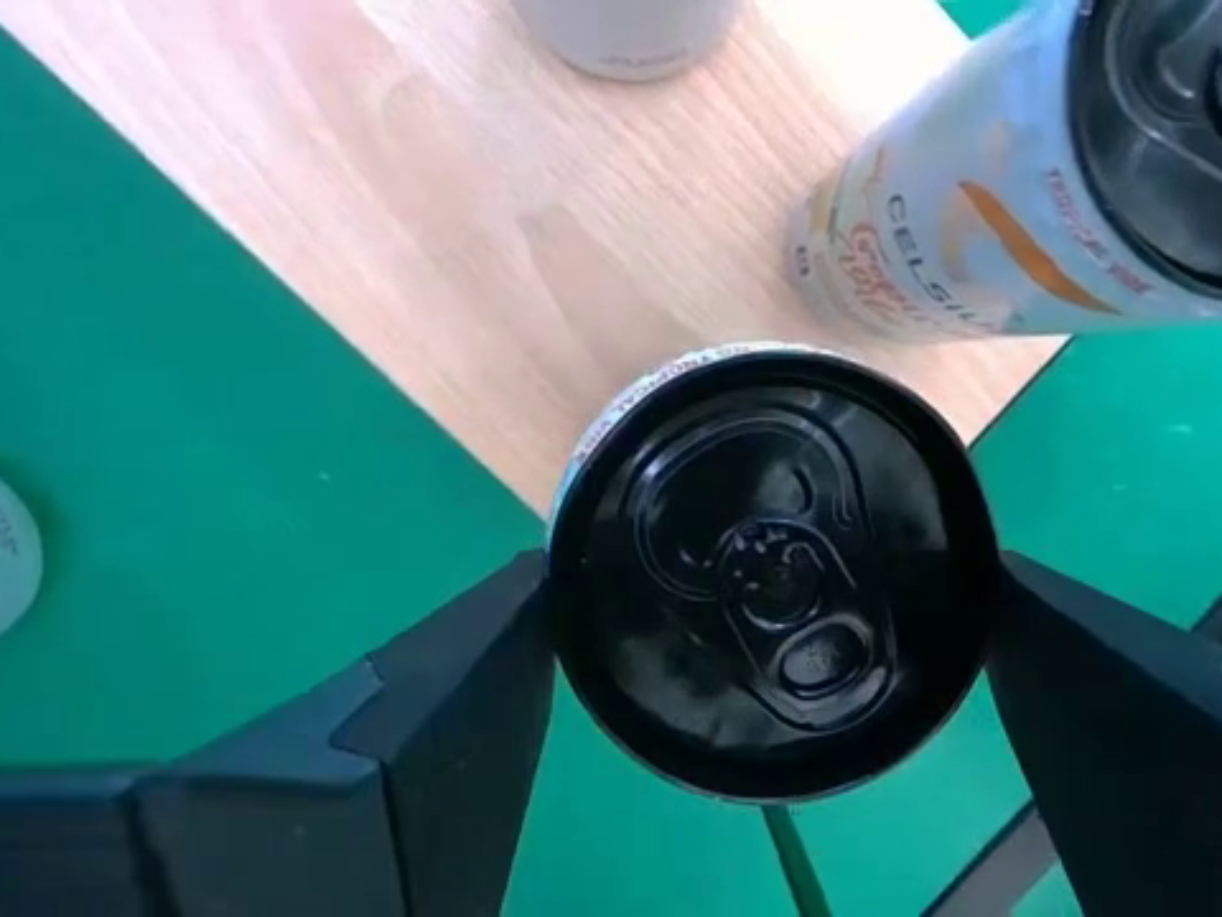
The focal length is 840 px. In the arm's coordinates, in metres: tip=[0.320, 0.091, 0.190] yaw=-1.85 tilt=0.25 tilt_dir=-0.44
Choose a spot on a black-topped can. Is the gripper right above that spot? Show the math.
Black-topped can: at (770, 571)
Spot straight below the gripper: (793, 602)
Error right in the image: about -0.004 m
Error up in the image: about 0.006 m
Image right, in the arm's axes = (cos(yaw), sin(yaw)) = (cos(-1.85), sin(-1.85)) = (-0.276, -0.961)
Image up, in the arm's axes = (-sin(yaw), cos(yaw)) = (0.961, -0.276)
Move = error right * image right + error up * image up = -0.004 * (-0.276, -0.961) + 0.006 * (0.961, -0.276) = (0.007, 0.002) m
Target = tip + move = (0.320, 0.091) + (0.007, 0.002) = (0.327, 0.093) m
Distance to move = sqrt(0.007^2 + 0.002^2) = 0.007 m
Lined up (within 0.02 m)? 0.007 < 0.02, so yes
